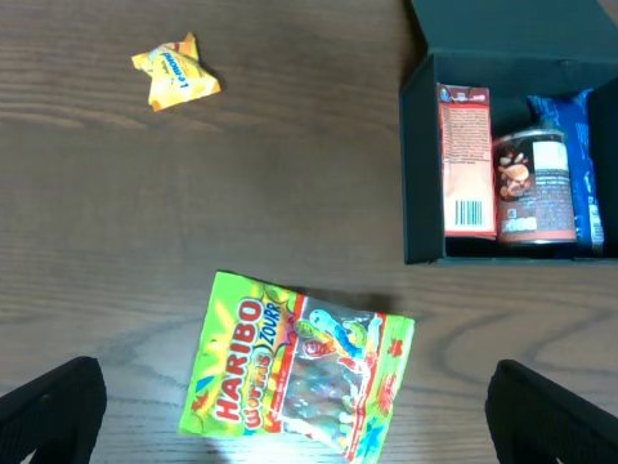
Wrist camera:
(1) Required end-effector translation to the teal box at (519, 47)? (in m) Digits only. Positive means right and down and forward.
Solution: [0.203, -0.058, 0.337]
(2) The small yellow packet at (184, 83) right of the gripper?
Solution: no
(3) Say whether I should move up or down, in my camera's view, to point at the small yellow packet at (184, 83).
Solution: up
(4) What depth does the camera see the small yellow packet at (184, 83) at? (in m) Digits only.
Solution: 0.380
